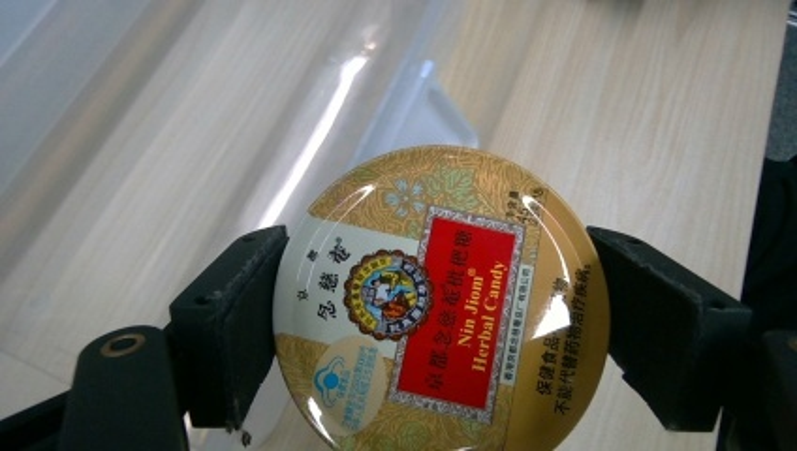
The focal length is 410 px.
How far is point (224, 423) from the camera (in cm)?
7.0
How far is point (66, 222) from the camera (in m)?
0.235
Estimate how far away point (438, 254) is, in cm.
8.0
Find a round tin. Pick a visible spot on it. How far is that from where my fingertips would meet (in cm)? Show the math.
Where the fingertips would meet: at (433, 252), depth ≈ 11.4 cm
Round tin: at (440, 303), depth ≈ 7.9 cm
Ahead = object depth − fingertip depth = 7.9 − 11.4 = -3.5 cm
Right of the fingertips ≈ -0.1 cm
Down from the fingertips ≈ 0.8 cm
Straight-line distance = √(ahead² + right² + down²) = √((-3.5)² + (-0.1)² + 0.8²) = 3.6 cm
